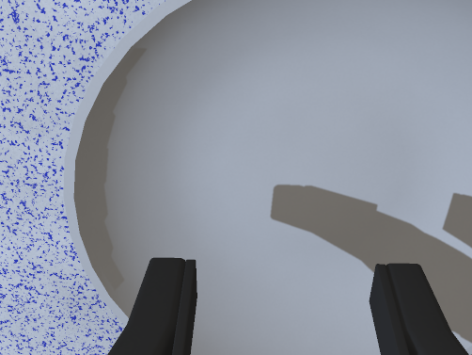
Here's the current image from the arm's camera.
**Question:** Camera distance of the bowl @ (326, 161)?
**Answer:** 19.1 cm.

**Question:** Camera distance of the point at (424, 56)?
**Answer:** 16.7 cm.

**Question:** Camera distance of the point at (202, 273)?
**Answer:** 20.7 cm.

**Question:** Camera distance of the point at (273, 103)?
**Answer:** 18.1 cm.

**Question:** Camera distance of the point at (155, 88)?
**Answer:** 16.9 cm.

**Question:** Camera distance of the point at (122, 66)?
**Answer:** 15.2 cm.

